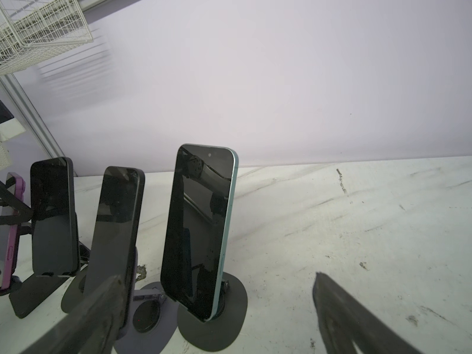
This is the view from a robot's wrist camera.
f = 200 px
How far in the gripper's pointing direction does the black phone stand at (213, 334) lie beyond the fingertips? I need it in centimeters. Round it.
About 6 centimeters along the axis.
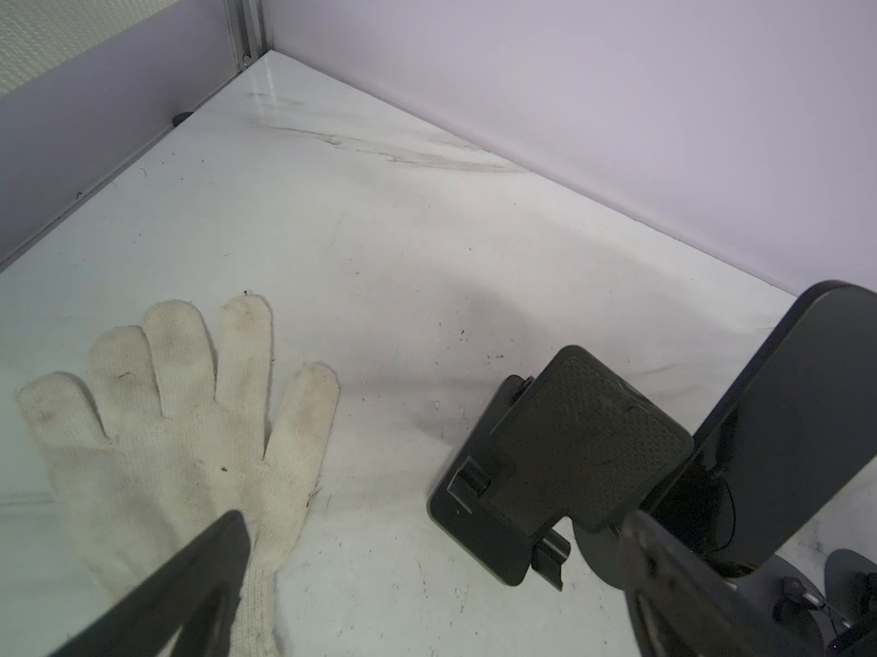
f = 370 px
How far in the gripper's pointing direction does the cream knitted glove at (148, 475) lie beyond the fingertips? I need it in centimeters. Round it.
About 8 centimeters along the axis.
